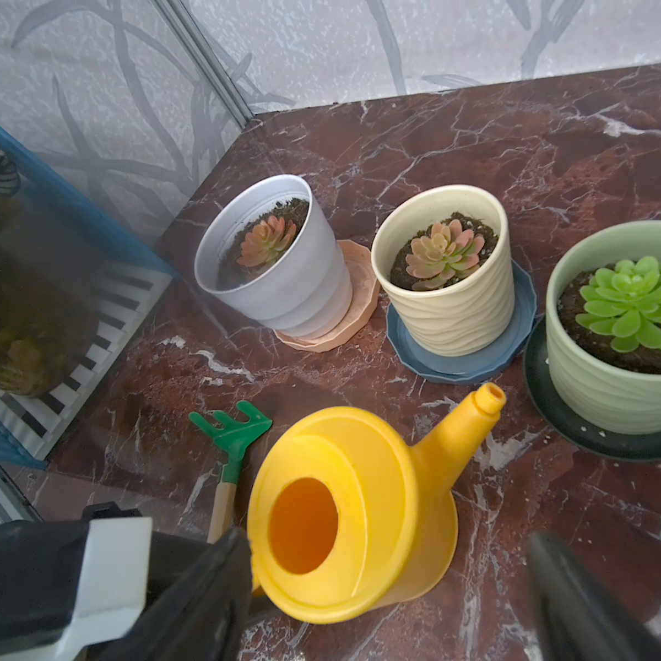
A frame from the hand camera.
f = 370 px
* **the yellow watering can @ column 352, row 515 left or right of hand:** left
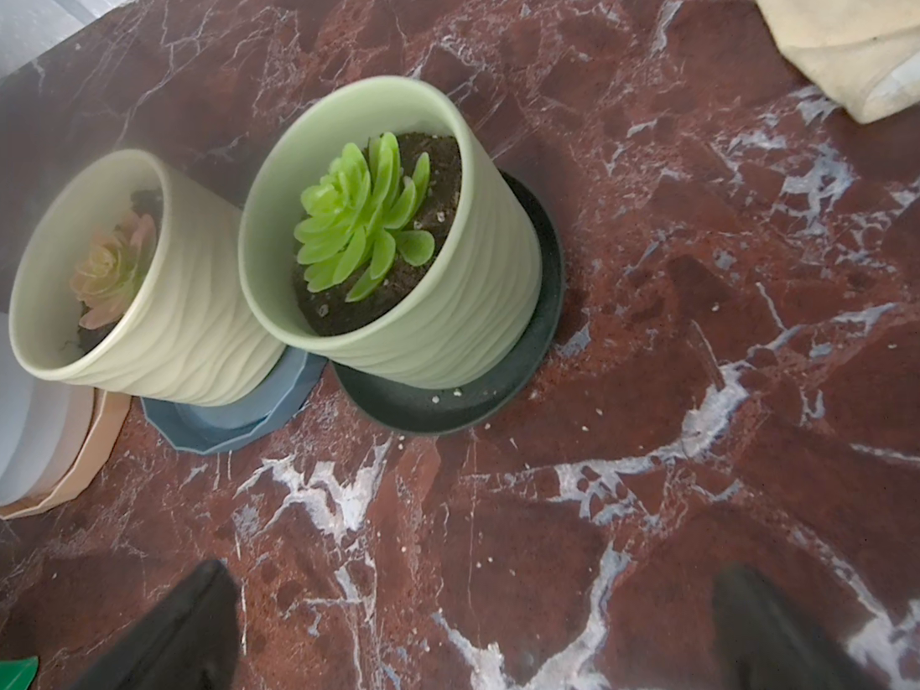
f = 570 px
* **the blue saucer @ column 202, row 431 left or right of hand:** left
